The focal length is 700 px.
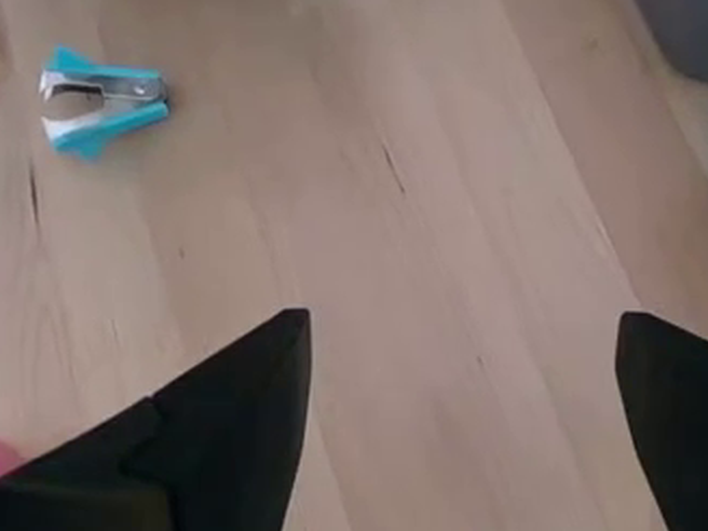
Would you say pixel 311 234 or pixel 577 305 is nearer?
pixel 577 305

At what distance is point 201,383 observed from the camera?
0.080 m

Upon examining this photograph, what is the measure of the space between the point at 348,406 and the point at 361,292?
0.048 m

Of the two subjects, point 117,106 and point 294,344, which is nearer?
point 294,344

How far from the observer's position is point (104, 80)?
1.074 ft

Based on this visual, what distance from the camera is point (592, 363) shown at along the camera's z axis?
0.910 feet

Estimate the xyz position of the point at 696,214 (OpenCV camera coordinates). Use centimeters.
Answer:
(14.2, -2.1, 28.0)

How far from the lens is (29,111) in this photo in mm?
351

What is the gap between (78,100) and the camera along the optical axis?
0.330 metres

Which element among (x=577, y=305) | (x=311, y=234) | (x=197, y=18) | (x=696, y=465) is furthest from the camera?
(x=197, y=18)

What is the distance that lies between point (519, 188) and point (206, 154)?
14.4 cm

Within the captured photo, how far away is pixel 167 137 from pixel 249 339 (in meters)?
0.261

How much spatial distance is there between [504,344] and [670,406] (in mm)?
200

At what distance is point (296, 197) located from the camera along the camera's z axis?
0.315 m

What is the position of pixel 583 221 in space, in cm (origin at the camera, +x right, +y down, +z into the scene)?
(9.7, -1.9, 28.9)

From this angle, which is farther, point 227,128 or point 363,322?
point 227,128

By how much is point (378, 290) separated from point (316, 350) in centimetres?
3.6

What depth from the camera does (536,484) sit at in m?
0.273

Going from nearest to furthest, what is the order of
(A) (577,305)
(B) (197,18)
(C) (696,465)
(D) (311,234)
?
(C) (696,465) < (A) (577,305) < (D) (311,234) < (B) (197,18)

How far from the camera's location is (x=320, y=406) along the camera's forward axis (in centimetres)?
29.6

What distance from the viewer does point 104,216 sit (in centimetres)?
33.2

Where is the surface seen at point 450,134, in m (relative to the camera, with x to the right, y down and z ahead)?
(0.043, -0.058, 0.307)

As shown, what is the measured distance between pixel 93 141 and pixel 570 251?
0.221 metres
